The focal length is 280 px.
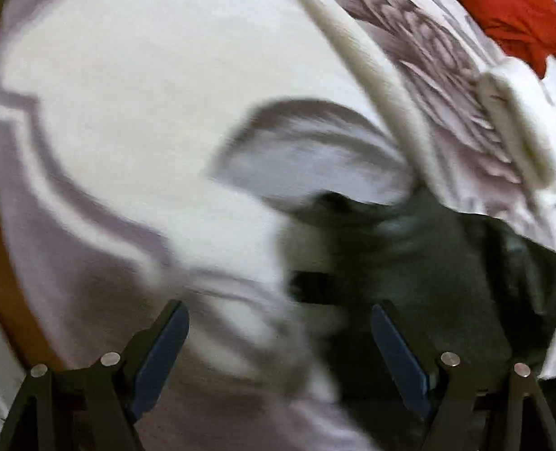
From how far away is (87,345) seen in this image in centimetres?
12.4

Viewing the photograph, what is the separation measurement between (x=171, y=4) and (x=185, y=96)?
132 mm

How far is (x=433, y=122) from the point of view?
0.276 meters

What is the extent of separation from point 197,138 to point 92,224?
0.089m

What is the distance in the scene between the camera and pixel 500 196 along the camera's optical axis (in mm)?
308

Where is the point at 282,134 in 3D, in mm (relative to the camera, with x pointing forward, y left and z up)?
(198, -3, 68)

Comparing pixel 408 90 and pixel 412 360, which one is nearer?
pixel 412 360

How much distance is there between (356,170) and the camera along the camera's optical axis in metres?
0.215

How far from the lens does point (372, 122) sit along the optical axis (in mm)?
231

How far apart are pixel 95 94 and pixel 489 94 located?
51.1cm

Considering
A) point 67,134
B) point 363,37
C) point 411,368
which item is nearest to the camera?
point 411,368

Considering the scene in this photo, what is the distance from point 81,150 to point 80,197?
3.5cm

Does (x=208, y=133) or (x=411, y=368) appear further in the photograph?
(x=208, y=133)

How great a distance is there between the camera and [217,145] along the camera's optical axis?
180 mm

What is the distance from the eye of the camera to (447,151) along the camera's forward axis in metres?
0.277

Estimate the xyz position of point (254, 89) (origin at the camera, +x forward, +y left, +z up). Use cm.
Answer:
(20.1, 1.9, 10.8)

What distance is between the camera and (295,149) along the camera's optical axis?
19.8 cm
